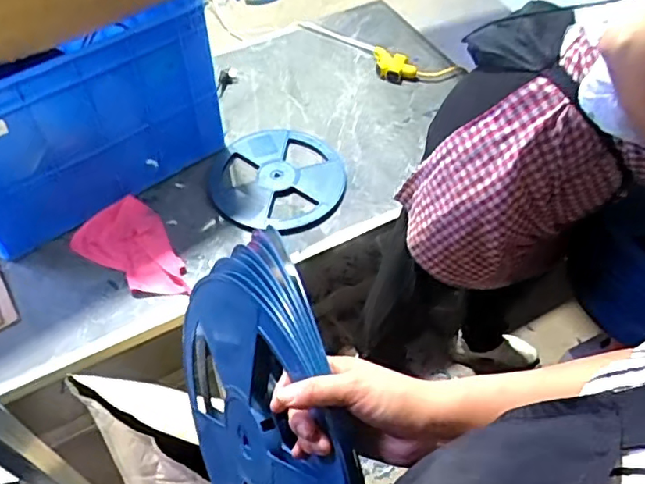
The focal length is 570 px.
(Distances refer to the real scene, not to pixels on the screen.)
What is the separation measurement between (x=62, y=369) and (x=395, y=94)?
0.989 m

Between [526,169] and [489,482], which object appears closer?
[489,482]

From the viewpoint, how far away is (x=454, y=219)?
3.015 feet

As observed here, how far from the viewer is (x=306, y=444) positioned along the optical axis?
0.425 metres

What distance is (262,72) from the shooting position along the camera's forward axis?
60.25 inches

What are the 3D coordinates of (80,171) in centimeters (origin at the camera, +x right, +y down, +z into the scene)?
(-50.1, -14.6, 118.6)

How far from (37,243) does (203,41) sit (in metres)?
0.540

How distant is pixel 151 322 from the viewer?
1.094 meters

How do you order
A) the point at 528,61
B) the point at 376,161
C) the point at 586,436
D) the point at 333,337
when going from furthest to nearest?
the point at 333,337
the point at 376,161
the point at 528,61
the point at 586,436

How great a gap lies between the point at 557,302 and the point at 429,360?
1.191 feet

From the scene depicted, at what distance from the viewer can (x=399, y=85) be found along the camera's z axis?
4.862 feet

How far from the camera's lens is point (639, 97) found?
70.9 cm

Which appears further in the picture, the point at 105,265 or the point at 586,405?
the point at 105,265

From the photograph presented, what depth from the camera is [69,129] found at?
1112 millimetres

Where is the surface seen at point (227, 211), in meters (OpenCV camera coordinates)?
(-0.218, -0.069, 1.318)

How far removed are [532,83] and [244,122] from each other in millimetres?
850

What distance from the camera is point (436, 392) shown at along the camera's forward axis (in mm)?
417

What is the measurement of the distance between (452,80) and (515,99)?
0.734m

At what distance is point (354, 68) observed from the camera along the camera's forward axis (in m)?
1.535

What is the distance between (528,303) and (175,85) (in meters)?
0.983

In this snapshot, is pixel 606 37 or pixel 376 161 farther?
pixel 376 161

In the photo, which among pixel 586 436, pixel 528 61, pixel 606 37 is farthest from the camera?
pixel 528 61

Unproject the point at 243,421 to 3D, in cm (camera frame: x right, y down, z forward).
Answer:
(-7.5, 17.1, 54.5)
